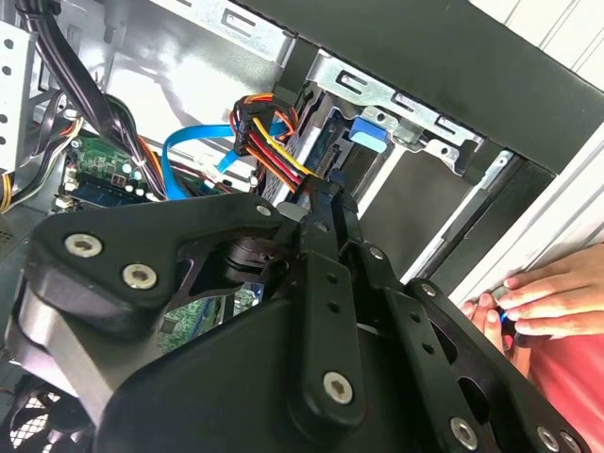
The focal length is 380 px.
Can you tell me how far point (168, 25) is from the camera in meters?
0.278

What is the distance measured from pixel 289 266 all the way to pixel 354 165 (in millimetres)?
80

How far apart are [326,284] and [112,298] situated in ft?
0.156

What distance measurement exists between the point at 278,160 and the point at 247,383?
11.3 cm

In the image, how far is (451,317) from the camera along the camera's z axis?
111 mm

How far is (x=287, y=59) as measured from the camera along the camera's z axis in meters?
0.141

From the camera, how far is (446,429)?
0.066 m

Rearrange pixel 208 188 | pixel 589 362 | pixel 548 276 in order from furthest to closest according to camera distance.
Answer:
pixel 589 362
pixel 548 276
pixel 208 188

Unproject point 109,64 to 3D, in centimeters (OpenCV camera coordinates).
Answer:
(-12.1, -10.1, 23.6)

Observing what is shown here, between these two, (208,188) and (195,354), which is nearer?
(195,354)

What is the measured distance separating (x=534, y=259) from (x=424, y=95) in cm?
37.0

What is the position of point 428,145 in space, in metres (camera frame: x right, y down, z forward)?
(0.060, -0.036, 0.174)

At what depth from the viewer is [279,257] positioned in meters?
0.119

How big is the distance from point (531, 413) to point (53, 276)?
4.12 inches

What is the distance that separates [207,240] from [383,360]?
5.2 cm

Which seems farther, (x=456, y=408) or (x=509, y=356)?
(x=509, y=356)

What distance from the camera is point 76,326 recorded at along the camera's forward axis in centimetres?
6.9

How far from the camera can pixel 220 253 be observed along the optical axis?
112 mm

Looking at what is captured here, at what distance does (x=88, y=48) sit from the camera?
228 mm

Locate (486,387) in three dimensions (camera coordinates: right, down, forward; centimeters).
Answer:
(4.8, 4.2, 9.5)

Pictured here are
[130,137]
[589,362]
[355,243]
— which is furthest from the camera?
[589,362]

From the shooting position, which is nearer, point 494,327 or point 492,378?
point 492,378

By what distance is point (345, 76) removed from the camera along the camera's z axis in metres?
0.145
